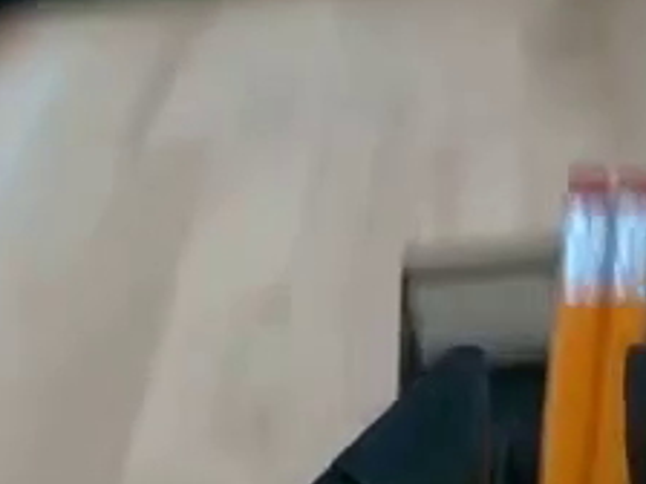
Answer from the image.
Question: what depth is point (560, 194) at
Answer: About 354 millimetres

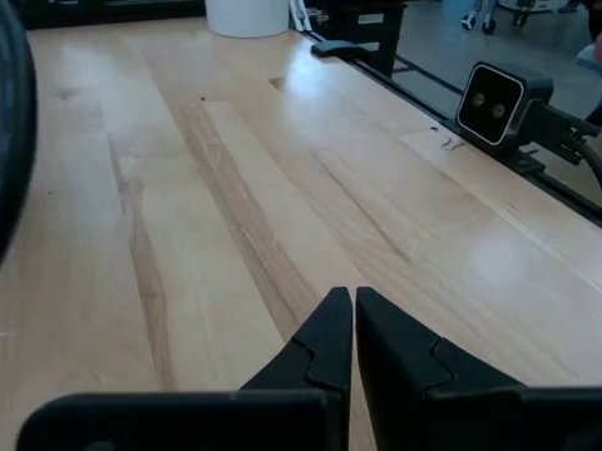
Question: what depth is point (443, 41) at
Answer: About 2630 millimetres

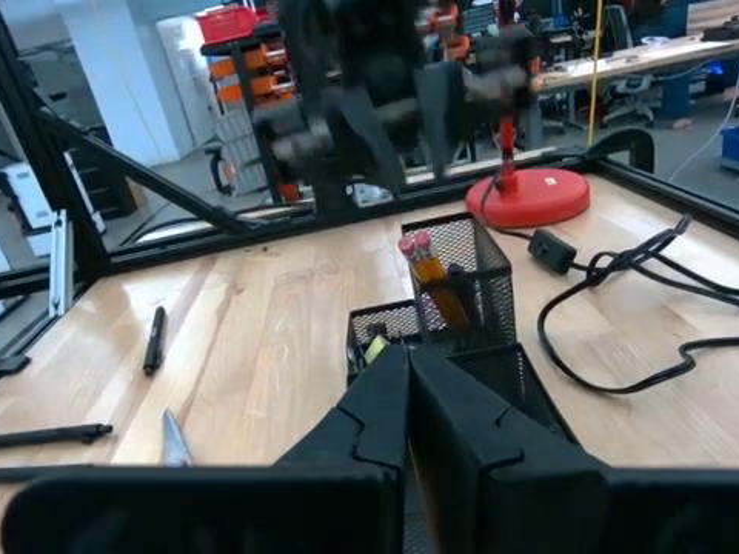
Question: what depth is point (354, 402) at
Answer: About 76 millimetres

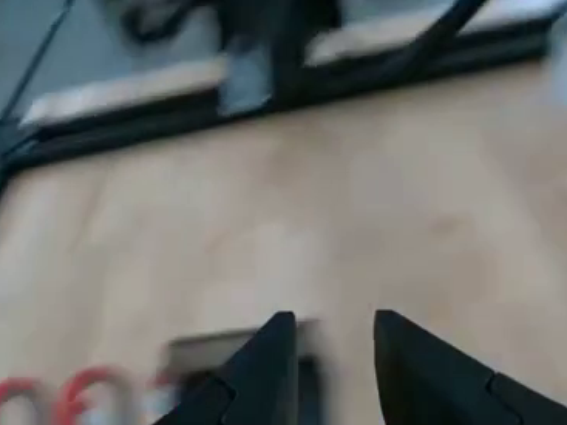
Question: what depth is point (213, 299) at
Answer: About 416 millimetres

